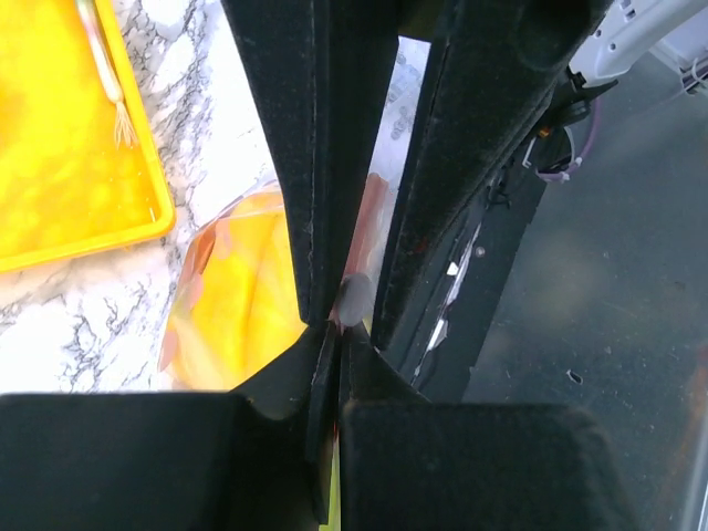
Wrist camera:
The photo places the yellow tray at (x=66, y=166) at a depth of 0.40m.
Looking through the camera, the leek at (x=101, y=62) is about 0.40m away.
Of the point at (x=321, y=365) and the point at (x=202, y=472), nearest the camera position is the point at (x=202, y=472).
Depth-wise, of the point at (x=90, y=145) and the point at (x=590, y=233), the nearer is the point at (x=90, y=145).
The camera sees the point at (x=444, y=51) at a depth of 0.06m.
